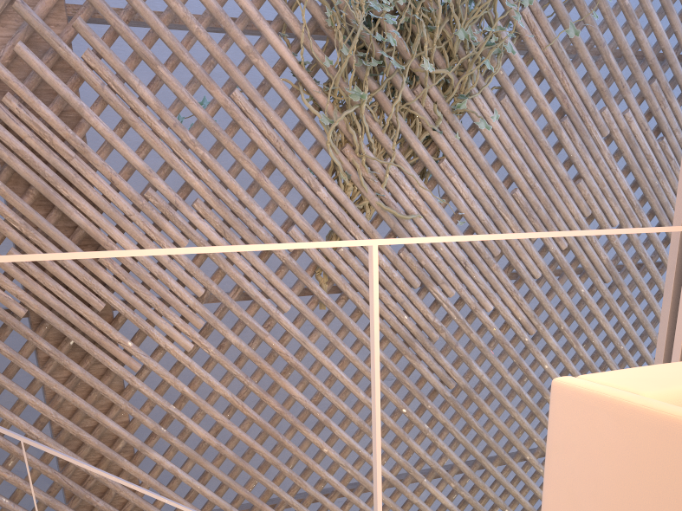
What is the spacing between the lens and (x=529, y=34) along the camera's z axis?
114 inches

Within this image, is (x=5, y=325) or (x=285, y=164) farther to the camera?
(x=285, y=164)

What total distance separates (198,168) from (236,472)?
99cm

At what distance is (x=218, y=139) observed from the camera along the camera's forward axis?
2435mm

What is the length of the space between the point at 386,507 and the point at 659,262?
1.68 metres

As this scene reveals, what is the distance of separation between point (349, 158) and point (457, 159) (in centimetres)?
41

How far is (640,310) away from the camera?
3.22 meters

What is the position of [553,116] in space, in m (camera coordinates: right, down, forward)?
(0.77, -0.47, 2.96)

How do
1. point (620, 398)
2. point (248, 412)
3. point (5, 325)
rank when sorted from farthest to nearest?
point (248, 412), point (5, 325), point (620, 398)

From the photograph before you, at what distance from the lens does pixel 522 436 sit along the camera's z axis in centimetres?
455

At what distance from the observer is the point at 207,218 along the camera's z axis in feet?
7.92

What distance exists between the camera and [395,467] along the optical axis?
2.79 meters

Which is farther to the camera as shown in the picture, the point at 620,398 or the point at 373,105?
the point at 373,105

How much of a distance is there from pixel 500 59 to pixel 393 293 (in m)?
0.82

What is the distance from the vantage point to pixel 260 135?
2.49 meters

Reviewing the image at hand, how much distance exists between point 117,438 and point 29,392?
12.6 inches

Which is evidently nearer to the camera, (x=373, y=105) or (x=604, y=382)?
(x=604, y=382)

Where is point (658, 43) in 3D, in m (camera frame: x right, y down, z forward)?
(1.23, -0.76, 3.25)

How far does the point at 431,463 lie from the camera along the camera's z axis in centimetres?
279

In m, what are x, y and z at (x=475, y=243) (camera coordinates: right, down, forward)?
(0.50, -0.03, 2.84)

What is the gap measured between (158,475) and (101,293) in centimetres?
63

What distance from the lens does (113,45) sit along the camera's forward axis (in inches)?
148

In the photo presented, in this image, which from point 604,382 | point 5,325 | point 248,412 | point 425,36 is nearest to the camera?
point 604,382
